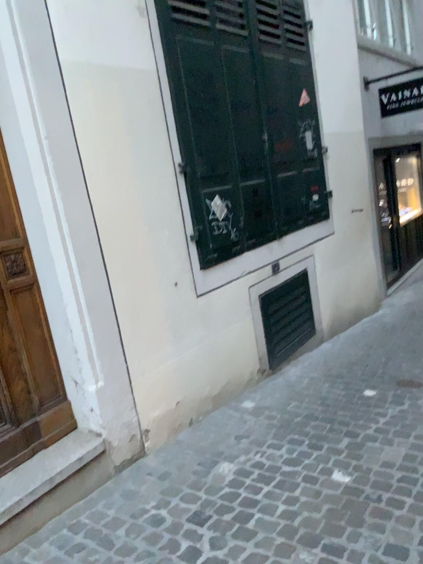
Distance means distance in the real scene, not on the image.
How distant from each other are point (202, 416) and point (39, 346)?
122 centimetres

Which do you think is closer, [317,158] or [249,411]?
[249,411]

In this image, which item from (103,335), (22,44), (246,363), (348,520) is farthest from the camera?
(246,363)

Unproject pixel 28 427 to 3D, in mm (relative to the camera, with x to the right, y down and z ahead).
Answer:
(-896, 747, 2295)

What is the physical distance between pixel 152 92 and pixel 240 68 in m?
1.02

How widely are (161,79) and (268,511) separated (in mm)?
2413

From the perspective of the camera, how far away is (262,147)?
3689mm

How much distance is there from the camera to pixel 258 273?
3.64 m

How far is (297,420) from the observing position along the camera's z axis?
2936mm

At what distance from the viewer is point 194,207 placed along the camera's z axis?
3031mm

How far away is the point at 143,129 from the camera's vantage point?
2.67 meters

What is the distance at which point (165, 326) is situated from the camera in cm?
280

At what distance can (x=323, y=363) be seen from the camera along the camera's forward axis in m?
3.98

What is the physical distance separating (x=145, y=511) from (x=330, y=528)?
822 millimetres

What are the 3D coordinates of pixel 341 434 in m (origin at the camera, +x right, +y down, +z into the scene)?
(0.76, 0.92, 2.72)

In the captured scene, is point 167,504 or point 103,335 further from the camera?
point 103,335

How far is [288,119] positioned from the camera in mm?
4086

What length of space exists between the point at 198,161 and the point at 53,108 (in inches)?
43.1

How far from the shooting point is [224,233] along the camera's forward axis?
3299 millimetres

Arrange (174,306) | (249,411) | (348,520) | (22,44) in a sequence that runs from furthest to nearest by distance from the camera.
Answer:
1. (249,411)
2. (174,306)
3. (22,44)
4. (348,520)

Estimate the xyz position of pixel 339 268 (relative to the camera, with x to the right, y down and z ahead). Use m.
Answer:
(1.36, -0.07, 4.91)

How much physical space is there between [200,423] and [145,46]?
2.33 meters
